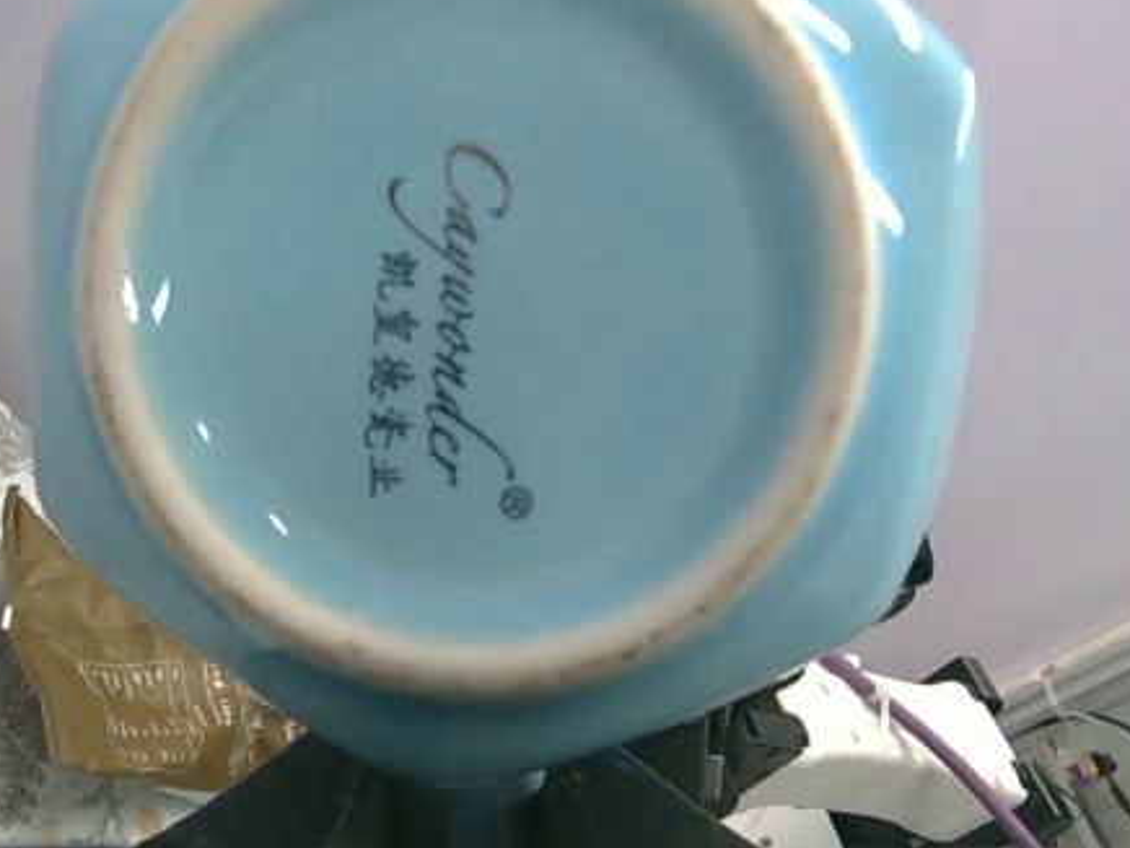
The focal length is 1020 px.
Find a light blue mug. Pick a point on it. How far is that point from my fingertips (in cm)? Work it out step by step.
Where the fingertips would meet: at (468, 672), depth ≈ 14.9 cm
Light blue mug: at (506, 268), depth ≈ 8.2 cm
Forward = object depth - fingertip depth = 8.2 - 14.9 = -6.7 cm
Right of the fingertips ≈ 0.4 cm
Down from the fingertips ≈ -4.1 cm
Straight-line distance = sqrt(forward^2 + right^2 + down^2) = sqrt((-6.7)^2 + 0.4^2 + (-4.1)^2) = 7.9 cm
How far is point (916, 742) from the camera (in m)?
0.436
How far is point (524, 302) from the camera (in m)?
0.083
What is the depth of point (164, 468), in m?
0.082
